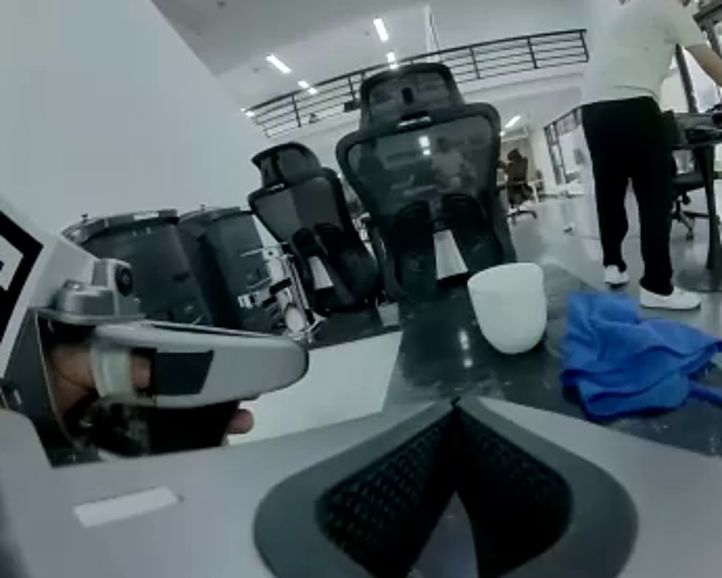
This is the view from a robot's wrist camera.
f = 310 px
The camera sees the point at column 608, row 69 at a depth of 821 mm.
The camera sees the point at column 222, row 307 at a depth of 2024 mm.
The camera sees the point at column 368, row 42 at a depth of 4542 mm.
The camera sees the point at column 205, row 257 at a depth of 1985 mm.
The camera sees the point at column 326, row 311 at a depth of 1589 mm.
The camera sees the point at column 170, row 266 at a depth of 1491 mm.
